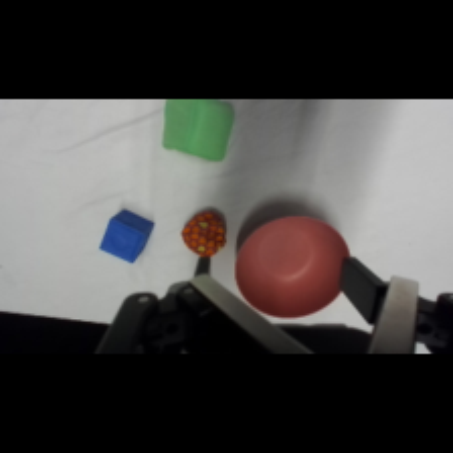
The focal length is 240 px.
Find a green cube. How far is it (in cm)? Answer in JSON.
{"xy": [199, 128], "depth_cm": 32.5}
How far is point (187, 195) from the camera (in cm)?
40.3
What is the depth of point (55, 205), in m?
0.409
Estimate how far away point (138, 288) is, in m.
0.460
